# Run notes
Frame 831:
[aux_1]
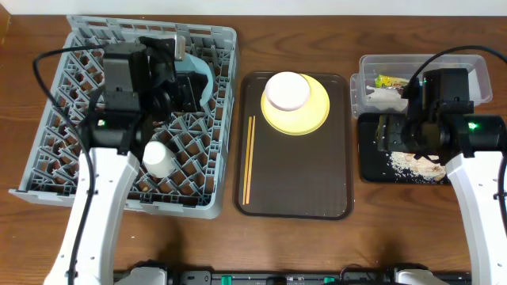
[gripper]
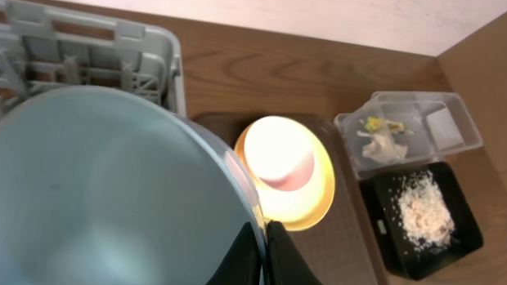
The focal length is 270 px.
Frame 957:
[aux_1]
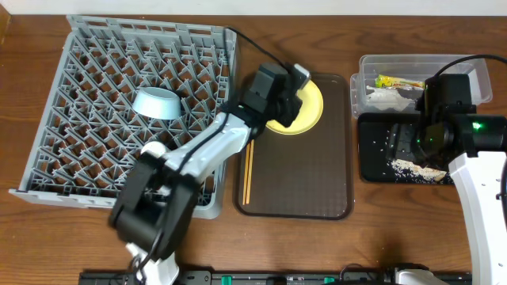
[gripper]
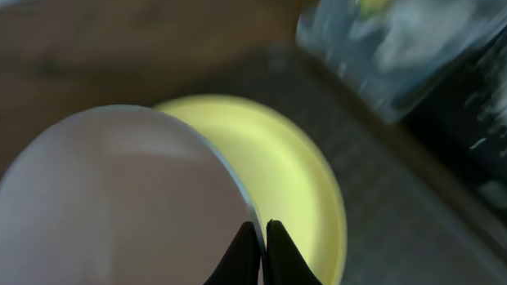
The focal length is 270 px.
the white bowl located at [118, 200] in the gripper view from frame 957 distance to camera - 0.133 metres
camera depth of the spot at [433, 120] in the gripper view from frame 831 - 0.644 metres
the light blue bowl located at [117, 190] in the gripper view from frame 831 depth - 0.133 metres
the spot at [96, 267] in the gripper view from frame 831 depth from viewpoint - 0.131 metres
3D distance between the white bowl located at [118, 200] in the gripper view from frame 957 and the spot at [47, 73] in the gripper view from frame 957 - 0.179 metres
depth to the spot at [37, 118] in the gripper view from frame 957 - 0.220 metres
